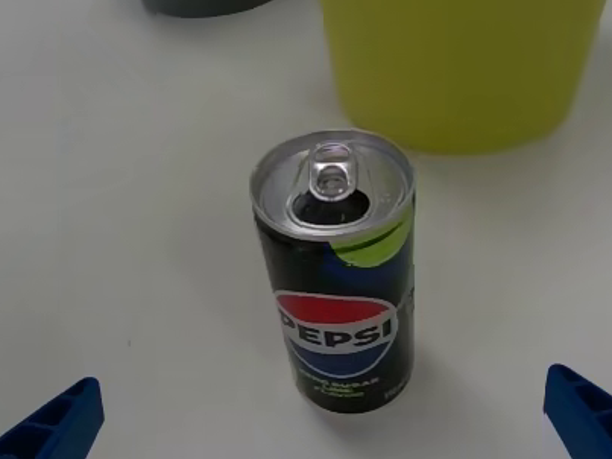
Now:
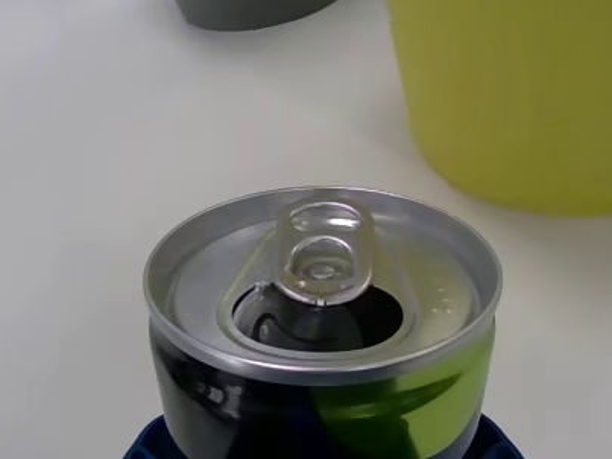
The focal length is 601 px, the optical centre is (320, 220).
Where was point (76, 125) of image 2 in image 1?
[57, 88]
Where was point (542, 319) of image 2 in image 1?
[425, 219]
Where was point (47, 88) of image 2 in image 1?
[27, 59]
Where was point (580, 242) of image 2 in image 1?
[456, 170]
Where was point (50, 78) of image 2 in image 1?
[29, 51]
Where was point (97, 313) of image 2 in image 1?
[88, 221]
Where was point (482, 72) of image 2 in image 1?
[383, 39]
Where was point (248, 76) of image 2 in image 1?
[205, 54]
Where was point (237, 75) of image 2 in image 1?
[196, 52]
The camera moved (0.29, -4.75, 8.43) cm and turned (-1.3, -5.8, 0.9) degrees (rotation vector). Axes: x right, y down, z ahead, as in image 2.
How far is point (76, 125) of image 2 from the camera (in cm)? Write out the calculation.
Same point in image 1: (57, 88)
Lens distortion: small
Without the rotation = (57, 88) rotated by (1.3, 5.8, -0.9) degrees = (123, 82)
Disparity in x = 123 - 76 = 47 px
Pixels from centre = 123 - 320 = -197 px
Depth = (focal length * move right - pixels from centre * move ahead) / disparity = (601 * 0.29 - (-197) * 8.43) / 47 = (174.29 - (-1660.71)) / 47 = 1835 / 47 = 39.0 cm
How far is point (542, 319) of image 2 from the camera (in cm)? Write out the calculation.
Same point in image 1: (425, 219)
Lens distortion: small
Without the rotation = (425, 219) rotated by (1.3, 5.8, -0.9) degrees = (489, 203)
Disparity in y = 203 - 319 = -116 px
Pixels from centre = 203 - 220 = -17 px
Depth = (focal length * move down - pixels from centre * move ahead) / disparity = (601 * (-4.75) - (-17) * 8.43) / (-116) = (-2854.75 - (-143.31)) / (-116) = -2711.44 / (-116) = 23.4 cm
